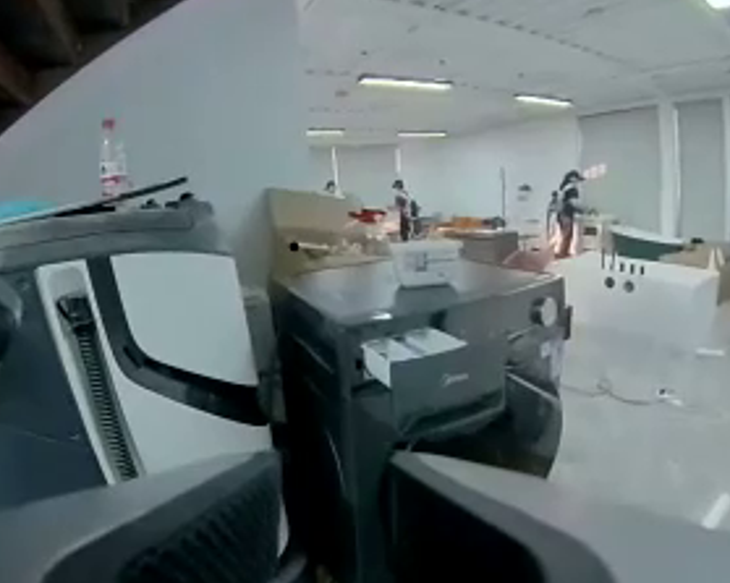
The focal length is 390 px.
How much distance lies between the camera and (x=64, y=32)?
1.06 meters

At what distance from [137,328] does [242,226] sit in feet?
4.63

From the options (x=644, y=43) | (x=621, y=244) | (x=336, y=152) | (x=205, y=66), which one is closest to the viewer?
(x=205, y=66)

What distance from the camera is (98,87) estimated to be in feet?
4.59

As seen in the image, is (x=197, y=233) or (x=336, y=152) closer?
(x=197, y=233)

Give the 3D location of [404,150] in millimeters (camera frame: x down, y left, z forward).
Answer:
(-2053, -589, 5524)

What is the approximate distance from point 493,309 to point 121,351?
690 mm

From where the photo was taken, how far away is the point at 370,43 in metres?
3.46

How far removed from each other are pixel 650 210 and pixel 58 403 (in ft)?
19.93

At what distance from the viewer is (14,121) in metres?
1.24

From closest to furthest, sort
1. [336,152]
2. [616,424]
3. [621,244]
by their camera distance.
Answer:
[616,424] < [621,244] < [336,152]

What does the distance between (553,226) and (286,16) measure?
187.92 inches

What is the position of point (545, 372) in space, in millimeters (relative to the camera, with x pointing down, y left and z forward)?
(196, -432, 904)

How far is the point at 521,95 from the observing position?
15.967ft

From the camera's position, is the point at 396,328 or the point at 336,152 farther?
the point at 336,152

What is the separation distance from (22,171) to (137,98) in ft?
2.03

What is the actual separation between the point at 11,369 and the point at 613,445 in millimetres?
2471

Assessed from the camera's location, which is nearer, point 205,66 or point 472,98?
point 205,66

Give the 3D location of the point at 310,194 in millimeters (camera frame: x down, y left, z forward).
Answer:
(-496, 279, 1961)

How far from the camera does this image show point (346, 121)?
4.94m

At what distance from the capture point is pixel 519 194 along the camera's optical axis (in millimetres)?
5637

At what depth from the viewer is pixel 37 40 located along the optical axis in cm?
100.4

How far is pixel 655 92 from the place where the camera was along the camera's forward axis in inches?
162.48
